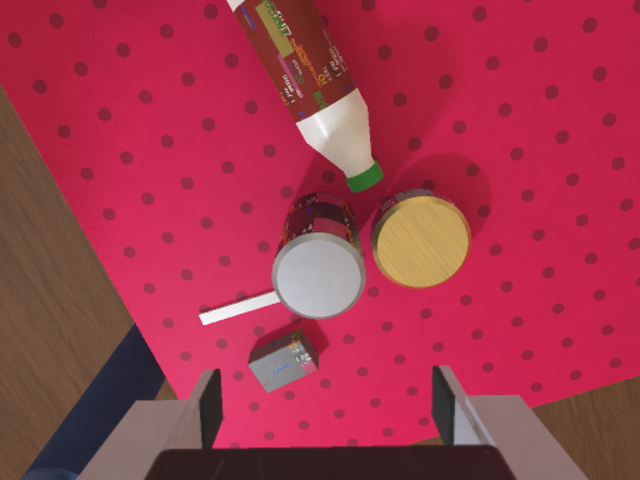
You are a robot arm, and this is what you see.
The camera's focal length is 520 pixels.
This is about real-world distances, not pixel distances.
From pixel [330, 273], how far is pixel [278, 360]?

approx. 17.1 centimetres

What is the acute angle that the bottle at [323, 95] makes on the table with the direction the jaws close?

approx. 62°

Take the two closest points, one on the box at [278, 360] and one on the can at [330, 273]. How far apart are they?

approx. 7.3 centimetres

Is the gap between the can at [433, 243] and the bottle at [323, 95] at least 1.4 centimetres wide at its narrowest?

yes

